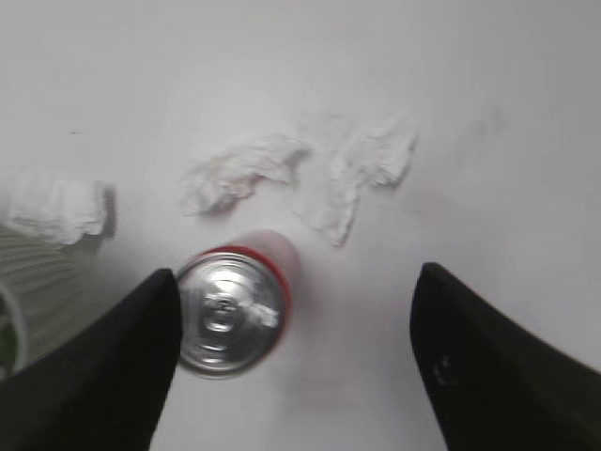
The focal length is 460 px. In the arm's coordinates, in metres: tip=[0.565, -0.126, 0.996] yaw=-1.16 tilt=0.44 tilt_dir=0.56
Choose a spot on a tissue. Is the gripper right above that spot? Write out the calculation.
Tissue: pixel (53, 209)
Spot straight below the gripper: (312, 246)
Offset right in the image ≈ -0.185 m
Offset up in the image ≈ 0.029 m
Image right, in the arm's axes = (cos(yaw), sin(yaw)) = (cos(-1.16), sin(-1.16)) = (0.399, -0.917)
Image up, in the arm's axes = (-sin(yaw), cos(yaw)) = (0.917, 0.399)
Move = offset right × image right + offset up × image up = -0.185 × (0.399, -0.917) + 0.029 × (0.917, 0.399) = (-0.047, 0.181) m
Target = tip + move = (0.565, -0.126) + (-0.047, 0.181) = (0.518, 0.055) m
Distance to move = √((-0.047)² + 0.181²) = 0.187 m
Lined up (within 0.02 m)? 0.187 ≥ 0.02, so no
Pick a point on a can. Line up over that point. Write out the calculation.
Can: pixel (237, 284)
Spot straight below the gripper: (312, 246)
Offset right in the image ≈ -0.030 m
Offset up in the image ≈ -0.006 m
Image right, in the arm's axes = (cos(yaw), sin(yaw)) = (cos(-1.16), sin(-1.16)) = (0.399, -0.917)
Image up, in the arm's axes = (-sin(yaw), cos(yaw)) = (0.917, 0.399)
Move = offset right × image right + offset up × image up = -0.030 × (0.399, -0.917) + (-0.006) × (0.917, 0.399) = (-0.017, 0.025) m
Target = tip + move = (0.565, -0.126) + (-0.017, 0.025) = (0.548, -0.101) m
Distance to move = √((-0.017)² + 0.025²) = 0.030 m
Lined up before moving (within 0.02 m)? 0.030 ≥ 0.02, so no
